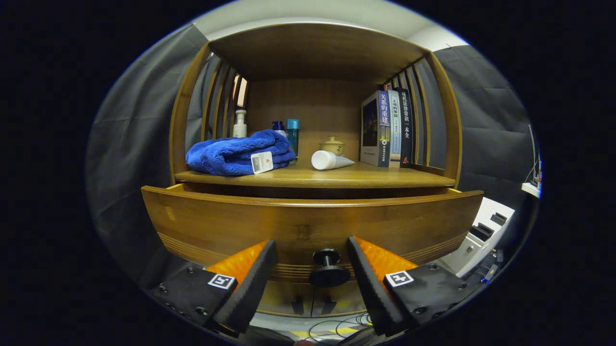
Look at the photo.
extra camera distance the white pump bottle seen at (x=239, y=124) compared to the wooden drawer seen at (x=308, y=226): 30 cm
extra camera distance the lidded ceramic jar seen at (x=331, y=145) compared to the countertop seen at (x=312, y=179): 26 cm
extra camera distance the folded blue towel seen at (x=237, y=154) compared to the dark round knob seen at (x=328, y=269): 11 cm
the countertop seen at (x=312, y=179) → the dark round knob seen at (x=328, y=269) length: 14 cm
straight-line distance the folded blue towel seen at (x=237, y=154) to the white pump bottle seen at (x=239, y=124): 31 cm
